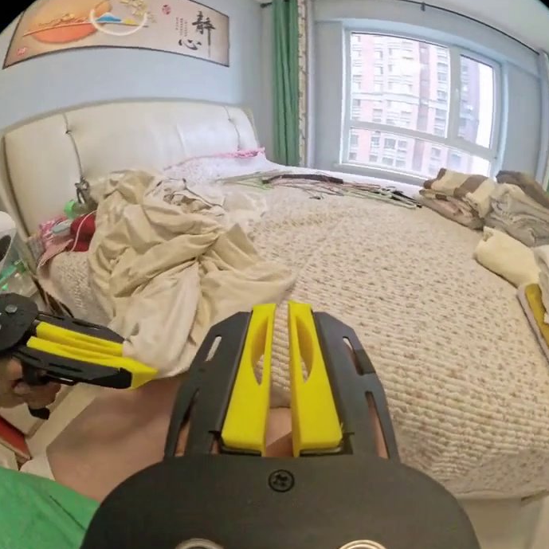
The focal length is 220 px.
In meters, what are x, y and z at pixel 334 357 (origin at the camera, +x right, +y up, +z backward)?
(0.023, -0.031, -0.079)

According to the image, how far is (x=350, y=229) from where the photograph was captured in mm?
662

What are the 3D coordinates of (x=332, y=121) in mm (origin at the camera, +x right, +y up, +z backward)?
(674, 1873, -2346)

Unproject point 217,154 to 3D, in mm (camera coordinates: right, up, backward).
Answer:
(-445, 943, -1612)

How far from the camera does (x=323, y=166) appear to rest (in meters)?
2.641

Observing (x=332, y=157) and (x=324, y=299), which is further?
(x=332, y=157)

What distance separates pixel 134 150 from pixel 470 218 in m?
1.754

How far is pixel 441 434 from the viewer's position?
0.607 ft

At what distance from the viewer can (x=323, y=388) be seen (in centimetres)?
6.8

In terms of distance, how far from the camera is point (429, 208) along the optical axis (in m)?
0.992

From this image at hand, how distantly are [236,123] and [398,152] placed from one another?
76.62 inches

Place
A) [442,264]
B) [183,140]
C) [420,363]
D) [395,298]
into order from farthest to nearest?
1. [183,140]
2. [442,264]
3. [395,298]
4. [420,363]

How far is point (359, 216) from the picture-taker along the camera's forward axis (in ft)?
2.606

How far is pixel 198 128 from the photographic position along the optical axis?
1452 millimetres

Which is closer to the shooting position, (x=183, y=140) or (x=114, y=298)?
(x=114, y=298)

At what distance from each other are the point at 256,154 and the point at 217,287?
6.574ft

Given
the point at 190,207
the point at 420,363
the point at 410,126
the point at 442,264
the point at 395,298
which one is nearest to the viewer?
the point at 420,363

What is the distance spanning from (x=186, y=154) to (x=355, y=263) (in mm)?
1428

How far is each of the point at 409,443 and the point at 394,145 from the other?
10.184 ft

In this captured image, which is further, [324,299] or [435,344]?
[324,299]

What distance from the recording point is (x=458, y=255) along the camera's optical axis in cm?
53.1

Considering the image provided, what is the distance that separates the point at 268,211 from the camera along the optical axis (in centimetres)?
81.9

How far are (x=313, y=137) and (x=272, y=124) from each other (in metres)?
0.532
